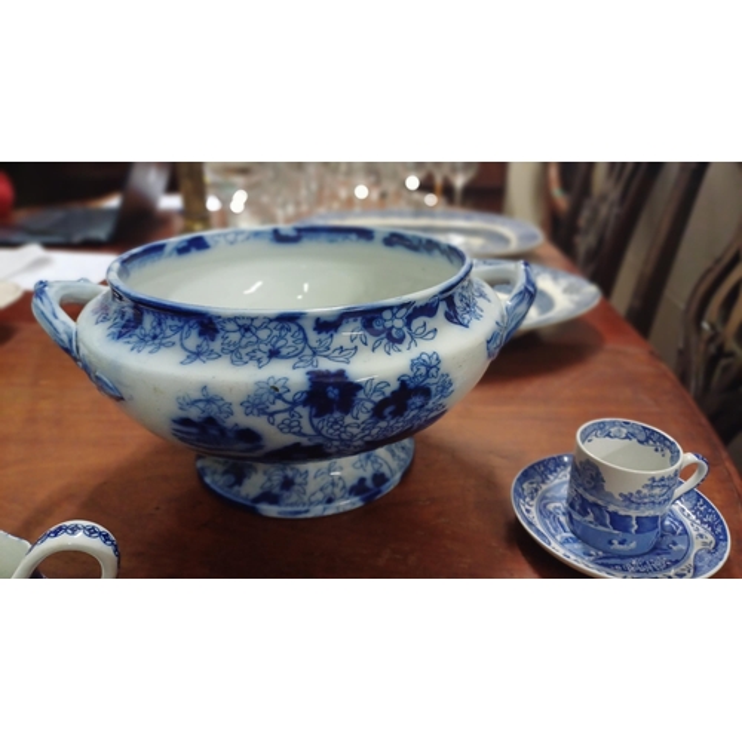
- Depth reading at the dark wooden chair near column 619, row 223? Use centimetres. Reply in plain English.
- The depth is 151 centimetres.
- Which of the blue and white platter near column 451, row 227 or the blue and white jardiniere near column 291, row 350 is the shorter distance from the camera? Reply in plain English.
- Pretty sure it's the blue and white jardiniere.
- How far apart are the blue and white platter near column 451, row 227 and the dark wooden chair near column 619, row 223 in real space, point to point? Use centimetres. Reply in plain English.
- ~28 centimetres
